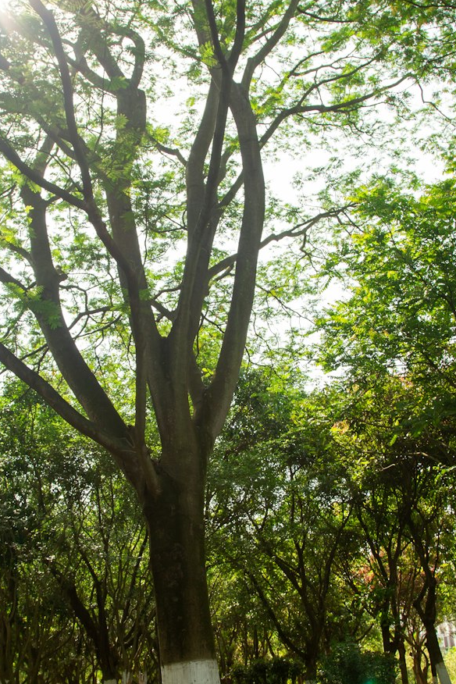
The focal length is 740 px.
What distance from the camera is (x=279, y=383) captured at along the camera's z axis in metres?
12.8

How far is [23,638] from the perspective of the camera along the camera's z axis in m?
14.0

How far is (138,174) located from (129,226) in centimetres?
84

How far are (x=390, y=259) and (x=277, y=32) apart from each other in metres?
3.82

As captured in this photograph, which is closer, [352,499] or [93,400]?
[93,400]

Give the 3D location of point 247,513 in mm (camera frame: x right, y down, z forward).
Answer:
(443, 4109, 17792)

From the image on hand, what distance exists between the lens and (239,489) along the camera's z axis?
56.8ft

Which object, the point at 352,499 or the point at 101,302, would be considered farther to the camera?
the point at 352,499

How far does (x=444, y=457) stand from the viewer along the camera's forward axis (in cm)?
1636

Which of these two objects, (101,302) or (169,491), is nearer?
(169,491)

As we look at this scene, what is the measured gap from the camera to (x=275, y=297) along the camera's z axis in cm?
1197

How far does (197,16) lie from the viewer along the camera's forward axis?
833 centimetres

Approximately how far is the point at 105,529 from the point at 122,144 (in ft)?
34.7

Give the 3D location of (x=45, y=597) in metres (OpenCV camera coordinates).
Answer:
(-3.65, 5.11, 14.56)

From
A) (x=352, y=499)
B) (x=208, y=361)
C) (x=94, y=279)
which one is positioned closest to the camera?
(x=94, y=279)

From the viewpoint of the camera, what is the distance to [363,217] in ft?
36.6

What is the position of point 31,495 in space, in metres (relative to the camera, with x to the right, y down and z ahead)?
(-3.96, 3.09, 14.66)

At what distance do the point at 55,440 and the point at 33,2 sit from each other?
982 cm

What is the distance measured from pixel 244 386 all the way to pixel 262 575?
812 centimetres

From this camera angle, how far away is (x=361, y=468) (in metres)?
16.4

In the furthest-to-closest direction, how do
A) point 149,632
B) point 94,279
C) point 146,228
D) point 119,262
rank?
point 149,632, point 94,279, point 146,228, point 119,262

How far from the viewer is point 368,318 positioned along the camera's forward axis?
11.6 metres

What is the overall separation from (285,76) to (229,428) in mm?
9383
